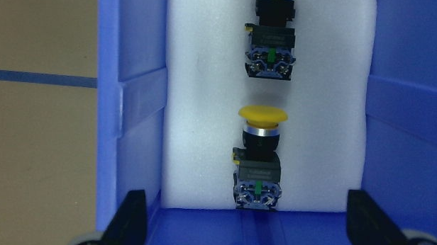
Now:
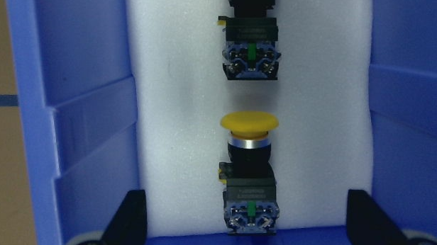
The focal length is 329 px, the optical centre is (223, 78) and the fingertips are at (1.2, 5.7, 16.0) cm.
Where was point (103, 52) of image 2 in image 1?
[150, 45]
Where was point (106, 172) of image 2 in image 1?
[143, 143]
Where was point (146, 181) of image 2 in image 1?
[168, 159]
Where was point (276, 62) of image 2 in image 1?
[290, 66]
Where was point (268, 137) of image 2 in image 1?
[278, 128]
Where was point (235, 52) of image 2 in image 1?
[257, 54]
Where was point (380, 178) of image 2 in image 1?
[369, 172]
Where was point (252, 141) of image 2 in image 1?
[264, 130]
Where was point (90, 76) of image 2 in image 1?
[142, 63]
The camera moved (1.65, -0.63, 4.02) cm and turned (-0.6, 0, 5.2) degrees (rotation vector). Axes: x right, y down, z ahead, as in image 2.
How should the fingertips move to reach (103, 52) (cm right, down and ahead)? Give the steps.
In image 1: (150, 45)
Lens distortion: small
With the camera's turn undone = (150, 45) rotated by (0.6, 0, -5.2) degrees = (147, 48)
Disparity in x = 147 - 103 = 44 px
Pixels from centre = 147 - 223 = -76 px
Depth = (focal length * move right - pixels from centre * move ahead) / disparity = (329 * 1.65 - (-76) * 4.02) / 44 = (542.85 - (-305.52)) / 44 = 848.37 / 44 = 19.3 cm
Right of the camera = (x - centre x) * depth / focal length = (103 - 223) * 19.3 / 329 = -7.0 cm
Down from the camera = (y - centre y) * depth / focal length = (52 - 78) * 19.3 / 329 = -1.5 cm
Offset = (right, down, depth) - fingertips = (-7.0, -1.5, 19.3) - (1.2, 5.7, 16.0) = (-8.2, -7.2, 3.3) cm
Is that point where the fingertips would close? no
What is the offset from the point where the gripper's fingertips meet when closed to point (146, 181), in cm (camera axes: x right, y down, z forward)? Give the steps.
In image 1: (168, 159)
Lens distortion: small
With the camera's turn undone = (168, 159) rotated by (0.6, 0, -5.2) degrees = (176, 160)
Disparity in x = 176 - 146 = 30 px
Pixels from centre = 176 - 223 = -47 px
Depth = (focal length * move right - pixels from centre * move ahead) / disparity = (329 * 1.65 - (-47) * 4.02) / 30 = (542.85 - (-188.94)) / 30 = 731.79 / 30 = 24.4 cm
Right of the camera = (x - centre x) * depth / focal length = (146 - 223) * 24.4 / 329 = -5.7 cm
Down from the camera = (y - centre y) * depth / focal length = (181 - 78) * 24.4 / 329 = 7.6 cm
Offset = (right, down, depth) - fingertips = (-5.7, 7.6, 24.4) - (1.2, 5.7, 16.0) = (-6.9, 1.9, 8.4) cm
Is that point where the fingertips would close? no
